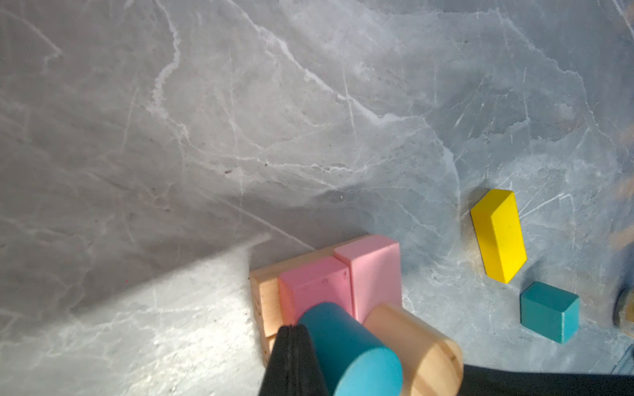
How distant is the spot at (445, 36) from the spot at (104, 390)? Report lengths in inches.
9.8 inches

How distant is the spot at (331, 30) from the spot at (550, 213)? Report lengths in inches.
10.8 inches

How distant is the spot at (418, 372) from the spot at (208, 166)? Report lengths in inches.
4.3 inches

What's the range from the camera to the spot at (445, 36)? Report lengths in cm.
17.7 centimeters

